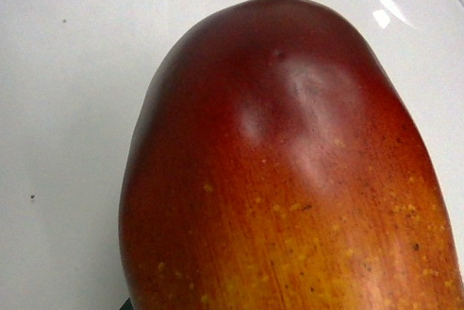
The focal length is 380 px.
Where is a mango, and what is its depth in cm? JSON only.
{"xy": [295, 197], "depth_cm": 6.0}
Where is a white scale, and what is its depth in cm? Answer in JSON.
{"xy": [30, 120], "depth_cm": 12.7}
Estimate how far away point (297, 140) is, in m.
0.06
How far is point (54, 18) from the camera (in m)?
0.14
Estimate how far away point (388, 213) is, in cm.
6.2
